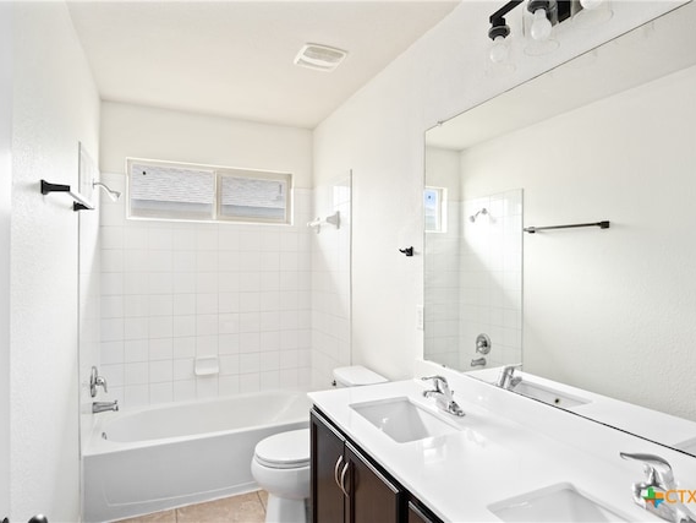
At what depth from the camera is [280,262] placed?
3685mm

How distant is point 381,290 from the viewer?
2598mm

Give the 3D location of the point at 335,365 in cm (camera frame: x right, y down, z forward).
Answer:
(-9, 76, 324)

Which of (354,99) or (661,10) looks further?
(354,99)

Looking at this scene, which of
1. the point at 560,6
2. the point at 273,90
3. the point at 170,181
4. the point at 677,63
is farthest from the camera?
the point at 170,181

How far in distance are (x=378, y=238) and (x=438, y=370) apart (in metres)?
0.89

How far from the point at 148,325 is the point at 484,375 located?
253 cm

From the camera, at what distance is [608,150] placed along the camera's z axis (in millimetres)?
1299

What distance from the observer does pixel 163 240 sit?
3.34 m

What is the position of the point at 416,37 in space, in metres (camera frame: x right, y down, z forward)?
(0.34, -1.11, 2.18)

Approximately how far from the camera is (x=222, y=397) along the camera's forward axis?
11.4 ft

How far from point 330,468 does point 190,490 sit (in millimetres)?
1444

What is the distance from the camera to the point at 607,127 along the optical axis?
130cm

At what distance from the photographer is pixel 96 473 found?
8.22 feet

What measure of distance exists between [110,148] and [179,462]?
7.14ft

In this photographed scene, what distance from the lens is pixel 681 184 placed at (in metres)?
1.11

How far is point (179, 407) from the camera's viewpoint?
10.9ft

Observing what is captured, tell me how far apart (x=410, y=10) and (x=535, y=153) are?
3.01 ft

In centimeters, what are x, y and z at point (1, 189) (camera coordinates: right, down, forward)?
(-63, -13, 82)

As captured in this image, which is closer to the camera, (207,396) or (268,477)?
(268,477)

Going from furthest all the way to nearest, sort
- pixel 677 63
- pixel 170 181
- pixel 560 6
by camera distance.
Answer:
pixel 170 181 → pixel 560 6 → pixel 677 63

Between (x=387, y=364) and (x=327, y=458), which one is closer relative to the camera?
(x=327, y=458)

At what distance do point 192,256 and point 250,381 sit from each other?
110 cm
